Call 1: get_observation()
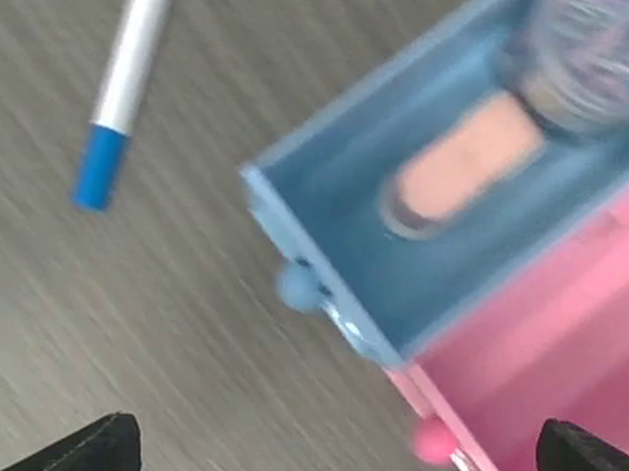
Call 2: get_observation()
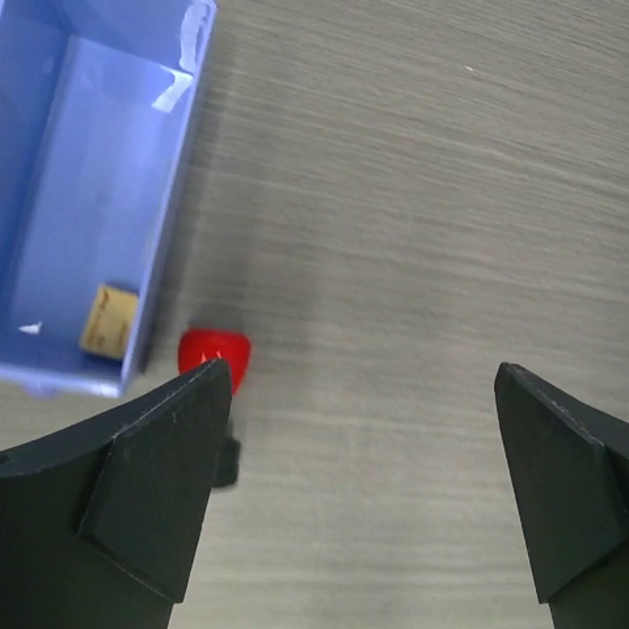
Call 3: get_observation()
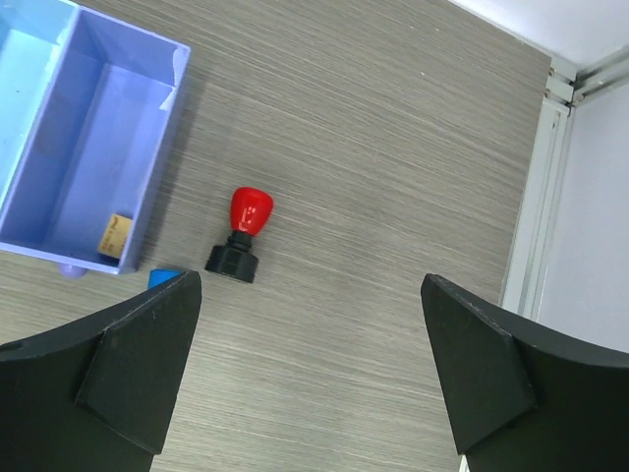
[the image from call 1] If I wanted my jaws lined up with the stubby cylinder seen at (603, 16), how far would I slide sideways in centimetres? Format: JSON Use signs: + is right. {"right_cm": 9.0}
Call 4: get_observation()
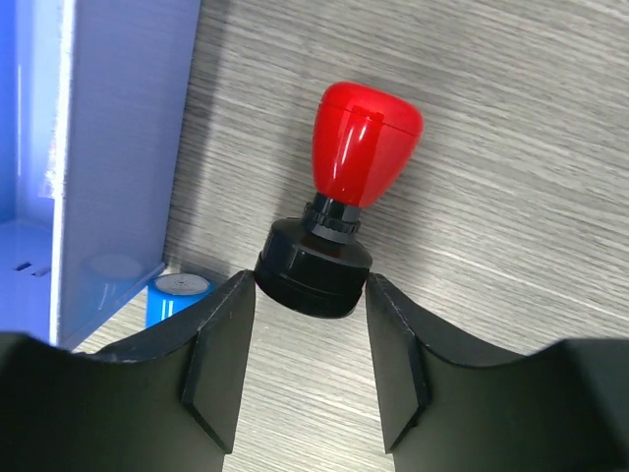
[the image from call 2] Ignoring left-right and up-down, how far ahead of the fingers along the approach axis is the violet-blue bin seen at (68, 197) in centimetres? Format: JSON {"result_cm": 12.7}
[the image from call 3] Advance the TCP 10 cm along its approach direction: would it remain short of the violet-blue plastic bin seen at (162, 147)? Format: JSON {"result": true}
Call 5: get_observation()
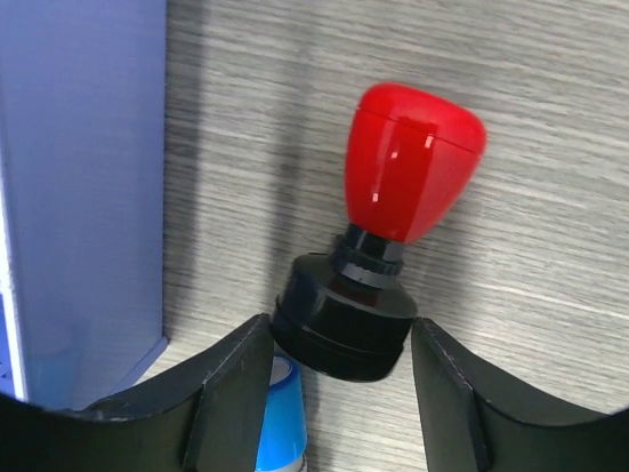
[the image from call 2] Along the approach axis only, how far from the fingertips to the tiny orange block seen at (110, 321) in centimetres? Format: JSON {"result_cm": 7.5}
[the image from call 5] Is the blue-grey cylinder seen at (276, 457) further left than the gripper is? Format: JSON {"result": true}
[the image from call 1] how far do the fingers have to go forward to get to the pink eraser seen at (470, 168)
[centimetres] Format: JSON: {"result_cm": 13.0}
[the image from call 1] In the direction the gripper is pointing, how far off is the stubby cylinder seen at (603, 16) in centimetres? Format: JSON {"result_cm": 17.1}
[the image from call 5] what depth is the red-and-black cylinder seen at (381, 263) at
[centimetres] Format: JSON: {"result_cm": 12.8}
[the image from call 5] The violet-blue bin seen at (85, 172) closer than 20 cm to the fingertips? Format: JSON {"result": true}
